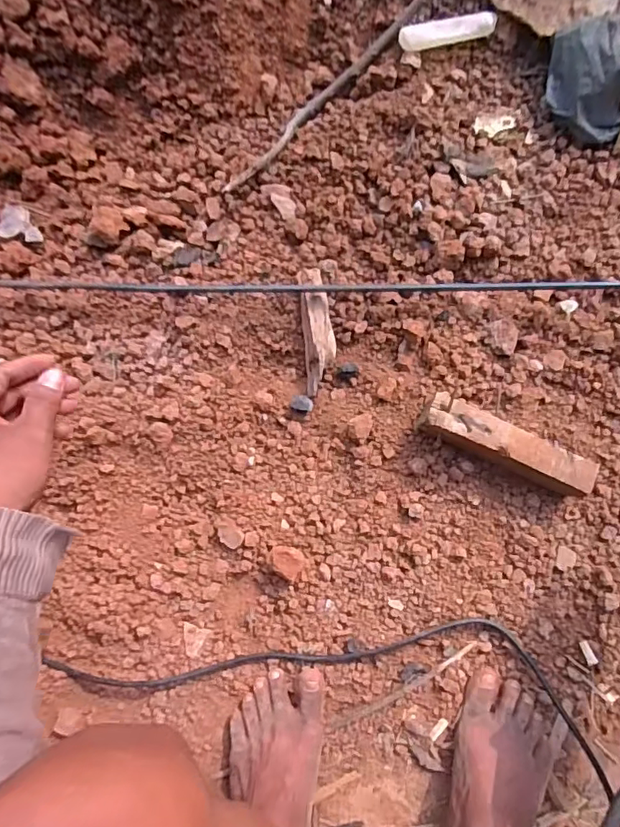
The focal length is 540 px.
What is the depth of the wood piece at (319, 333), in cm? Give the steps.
Endpoints: (306, 269), (315, 397)
True size ≈ 14.0 cm
Size in pixels = √((315 - 306)² + (397 - 269)²) = 128 px
Distance from the camera = focal length × true size / size in pixels = 540 × 14.0 / 128 = 59.1 cm
